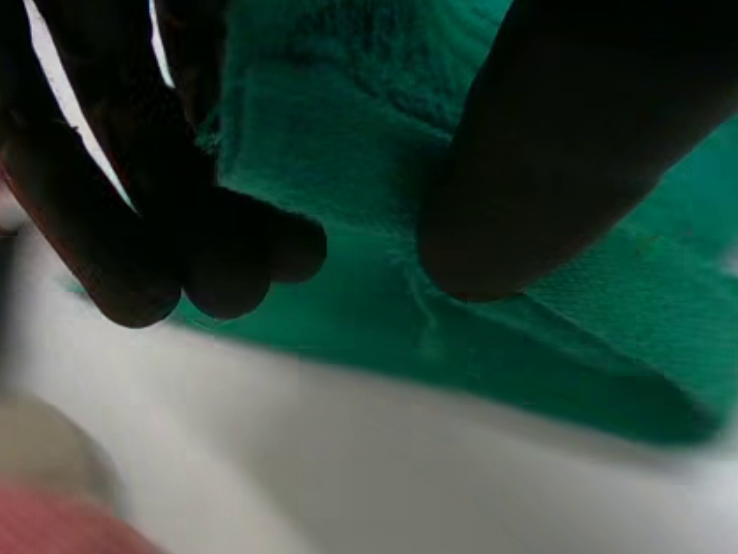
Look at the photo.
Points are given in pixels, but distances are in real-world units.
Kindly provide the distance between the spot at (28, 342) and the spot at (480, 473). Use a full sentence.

The actual distance between the spot at (28, 342) and the spot at (480, 473) is close to 21.0 cm.

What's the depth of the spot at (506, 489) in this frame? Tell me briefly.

The spot at (506, 489) sits 20.8 cm from the camera.

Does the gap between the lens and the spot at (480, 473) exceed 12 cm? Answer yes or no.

yes

